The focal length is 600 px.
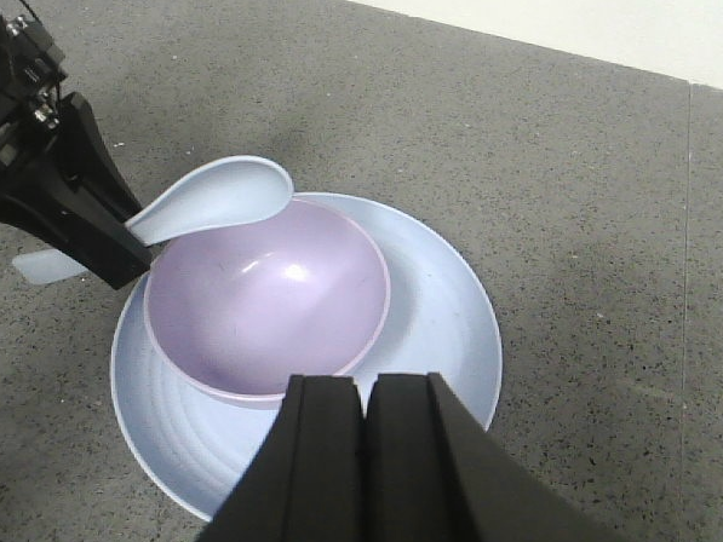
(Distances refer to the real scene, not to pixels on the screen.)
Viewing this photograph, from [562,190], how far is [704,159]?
13.4cm

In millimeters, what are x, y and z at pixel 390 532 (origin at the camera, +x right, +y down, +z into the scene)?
(4, 33, 76)

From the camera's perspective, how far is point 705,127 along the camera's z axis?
1.721ft

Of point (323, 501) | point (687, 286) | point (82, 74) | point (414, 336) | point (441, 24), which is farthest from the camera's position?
point (441, 24)

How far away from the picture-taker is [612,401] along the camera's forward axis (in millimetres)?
368

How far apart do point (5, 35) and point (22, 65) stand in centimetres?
1.4

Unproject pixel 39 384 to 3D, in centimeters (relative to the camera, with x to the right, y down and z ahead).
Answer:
(-18.8, 6.6, 35.6)

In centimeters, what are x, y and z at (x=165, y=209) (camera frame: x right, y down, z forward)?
(-9.8, -3.1, 30.2)

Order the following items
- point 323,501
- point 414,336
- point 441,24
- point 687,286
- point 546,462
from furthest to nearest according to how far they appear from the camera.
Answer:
point 441,24
point 687,286
point 414,336
point 546,462
point 323,501

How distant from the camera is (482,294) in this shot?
0.371 metres

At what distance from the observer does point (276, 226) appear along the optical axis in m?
0.379

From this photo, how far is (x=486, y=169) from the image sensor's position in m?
0.480

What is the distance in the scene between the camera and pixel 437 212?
1.476ft

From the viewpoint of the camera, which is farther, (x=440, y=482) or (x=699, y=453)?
(x=699, y=453)

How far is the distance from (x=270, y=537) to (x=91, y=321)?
1.148 feet

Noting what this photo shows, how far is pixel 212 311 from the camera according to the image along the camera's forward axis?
0.371 m

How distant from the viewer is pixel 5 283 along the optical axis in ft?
1.295

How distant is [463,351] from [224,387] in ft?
0.469

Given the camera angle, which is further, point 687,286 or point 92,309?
point 687,286

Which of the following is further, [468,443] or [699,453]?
[699,453]

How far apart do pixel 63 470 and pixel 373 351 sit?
18.2 cm

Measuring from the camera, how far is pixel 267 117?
0.505 metres

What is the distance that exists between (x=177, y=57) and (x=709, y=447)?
0.513 meters
